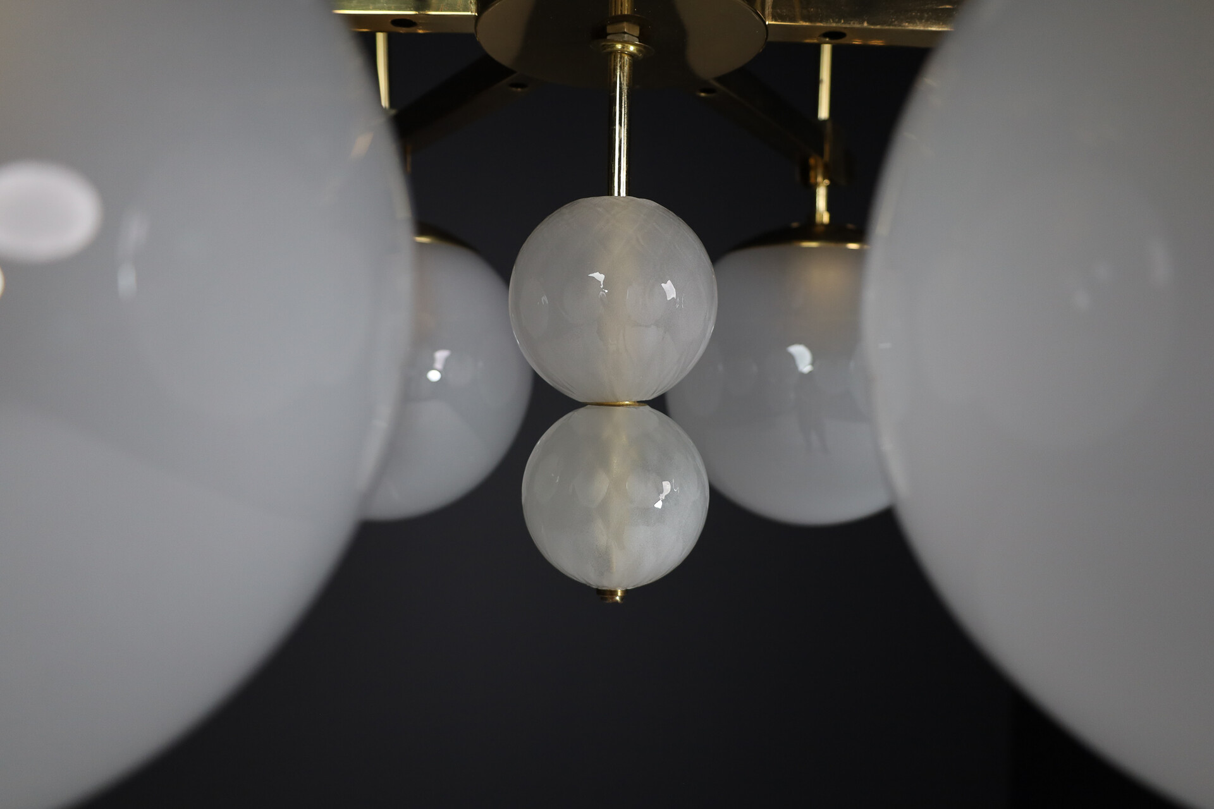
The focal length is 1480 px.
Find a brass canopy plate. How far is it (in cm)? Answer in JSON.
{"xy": [810, 236], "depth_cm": 118.3}
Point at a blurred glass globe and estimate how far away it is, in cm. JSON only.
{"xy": [788, 383], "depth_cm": 117.7}
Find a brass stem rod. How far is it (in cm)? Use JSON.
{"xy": [826, 138], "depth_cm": 129.1}
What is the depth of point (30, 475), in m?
0.646
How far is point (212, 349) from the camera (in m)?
0.647
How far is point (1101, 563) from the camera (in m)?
0.659
